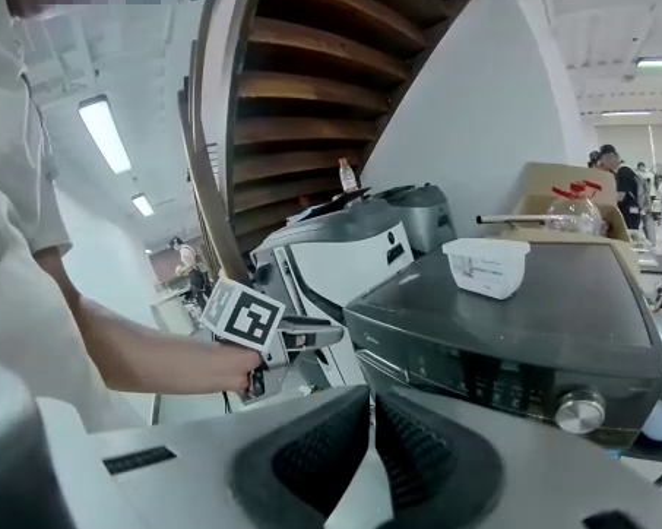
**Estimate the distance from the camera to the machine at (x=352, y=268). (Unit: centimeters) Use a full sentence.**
The machine at (x=352, y=268) lies at roughly 75.1 cm from the camera.

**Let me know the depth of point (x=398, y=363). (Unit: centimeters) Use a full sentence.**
The depth of point (x=398, y=363) is 39.4 cm.

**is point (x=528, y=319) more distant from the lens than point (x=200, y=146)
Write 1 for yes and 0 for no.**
0

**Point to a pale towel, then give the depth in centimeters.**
The camera can't see the pale towel from here.

